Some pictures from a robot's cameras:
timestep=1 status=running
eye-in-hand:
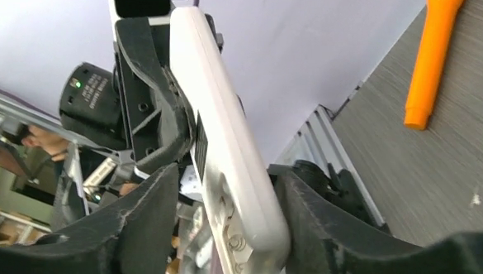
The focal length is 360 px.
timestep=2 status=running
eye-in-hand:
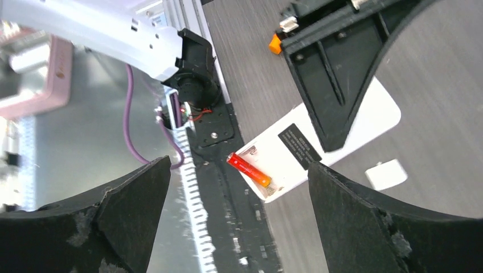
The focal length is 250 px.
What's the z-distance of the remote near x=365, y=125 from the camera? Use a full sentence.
The estimated depth of the remote near x=365, y=125 from the camera is 7.2 in.
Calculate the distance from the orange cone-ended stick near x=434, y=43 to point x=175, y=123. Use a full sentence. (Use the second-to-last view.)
Measured in 3D, the distance from the orange cone-ended stick near x=434, y=43 to point x=175, y=123 is 17.3 in.
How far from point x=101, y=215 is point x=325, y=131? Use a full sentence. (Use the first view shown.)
The distance from point x=325, y=131 to point x=101, y=215 is 24.7 in.
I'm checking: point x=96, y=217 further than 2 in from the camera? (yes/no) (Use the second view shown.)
yes
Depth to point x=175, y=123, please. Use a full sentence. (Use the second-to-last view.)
The distance between the camera and point x=175, y=123 comes out to 6.3 in.
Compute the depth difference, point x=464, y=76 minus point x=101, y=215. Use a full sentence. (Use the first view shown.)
Subtracting the depth of point x=101, y=215 from that of point x=464, y=76 gives 13.9 in.
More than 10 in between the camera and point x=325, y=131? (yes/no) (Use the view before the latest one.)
yes
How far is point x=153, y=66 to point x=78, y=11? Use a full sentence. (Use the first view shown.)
Taking depth into account, point x=153, y=66 and point x=78, y=11 are 20.4 in apart.
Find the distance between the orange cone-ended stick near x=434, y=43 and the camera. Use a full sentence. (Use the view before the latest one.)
The orange cone-ended stick near x=434, y=43 is at a depth of 18.6 in.
